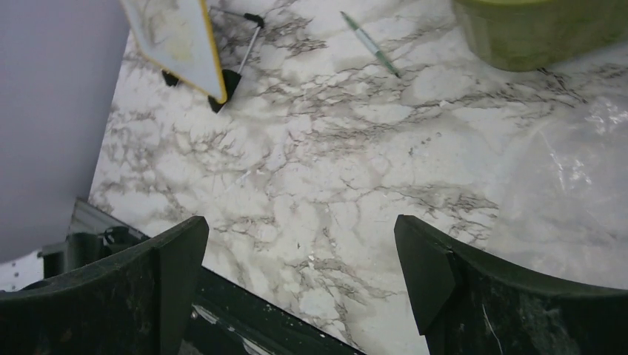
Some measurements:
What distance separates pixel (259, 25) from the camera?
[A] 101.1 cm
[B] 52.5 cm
[B]
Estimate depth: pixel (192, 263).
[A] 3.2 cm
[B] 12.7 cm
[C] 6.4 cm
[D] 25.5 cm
[B]
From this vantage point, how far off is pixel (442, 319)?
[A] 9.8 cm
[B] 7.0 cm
[A]
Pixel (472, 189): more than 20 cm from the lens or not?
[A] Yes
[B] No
[A]
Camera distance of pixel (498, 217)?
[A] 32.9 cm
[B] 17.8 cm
[A]
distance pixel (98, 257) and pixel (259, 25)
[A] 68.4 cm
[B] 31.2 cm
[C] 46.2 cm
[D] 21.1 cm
[C]
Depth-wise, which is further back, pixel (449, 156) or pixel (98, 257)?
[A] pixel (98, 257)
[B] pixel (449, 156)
[A]
